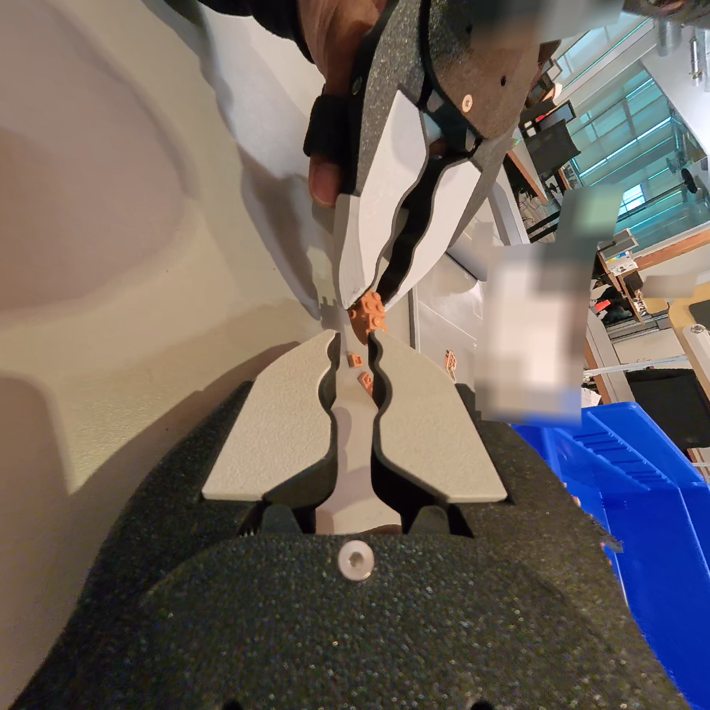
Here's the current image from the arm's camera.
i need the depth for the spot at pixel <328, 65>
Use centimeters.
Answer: 13.4 centimeters
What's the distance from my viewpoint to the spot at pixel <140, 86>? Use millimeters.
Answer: 151 millimeters
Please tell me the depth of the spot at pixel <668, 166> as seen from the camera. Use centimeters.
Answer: 490.5 centimeters
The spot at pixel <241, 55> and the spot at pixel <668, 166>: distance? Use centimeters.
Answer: 759.9 centimeters
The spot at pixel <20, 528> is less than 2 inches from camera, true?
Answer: no
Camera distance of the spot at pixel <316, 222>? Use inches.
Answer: 8.2 inches
